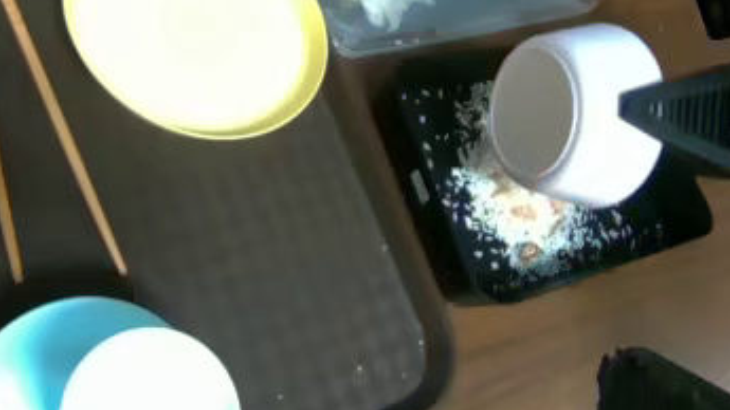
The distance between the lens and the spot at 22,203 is 14 inches.
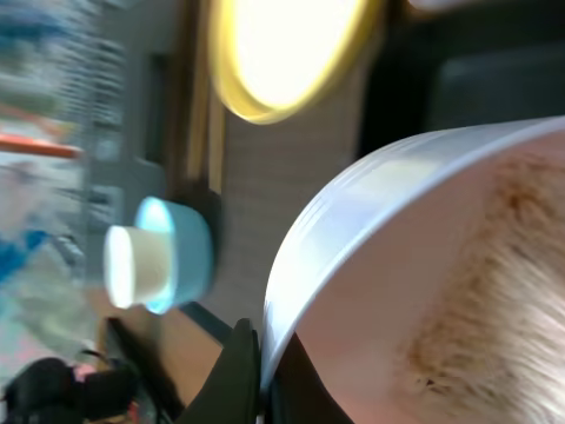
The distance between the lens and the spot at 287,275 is 4 inches.
